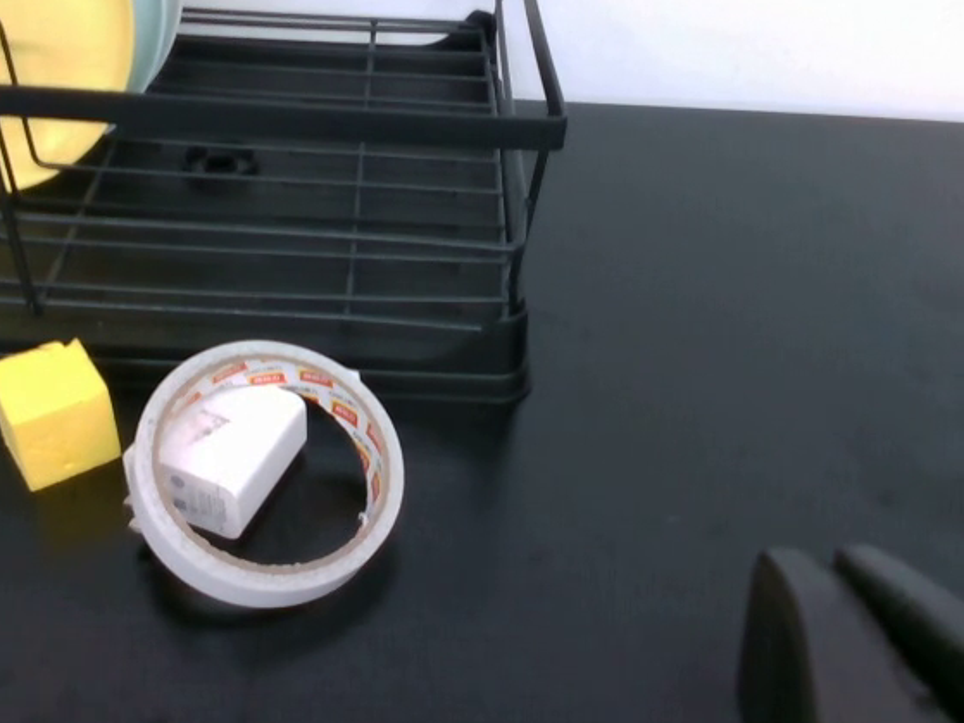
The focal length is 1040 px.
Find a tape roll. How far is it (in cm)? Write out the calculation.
Position in the image: (233, 580)
Edges: (142, 414), (386, 536)
Size in the image = √((386 - 142)² + (536 - 414)²) = 273 px
Physical size ≈ 9.5 cm
Depth = focal length × physical size / size in the image = 1040 × 9.5 / 273 = 36.2 cm
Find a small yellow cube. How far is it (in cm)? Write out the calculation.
Position in the image: (50, 394)
Edges: (34, 350), (75, 473)
Size in the image = √((75 - 34)² + (473 - 350)²) = 130 px
Physical size ≈ 4.9 cm
Depth = focal length × physical size / size in the image = 1040 × 4.9 / 130 = 39.2 cm
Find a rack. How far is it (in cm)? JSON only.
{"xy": [321, 182], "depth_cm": 53.9}
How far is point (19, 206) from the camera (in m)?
0.511
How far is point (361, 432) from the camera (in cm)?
39.7
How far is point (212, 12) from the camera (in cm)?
65.5
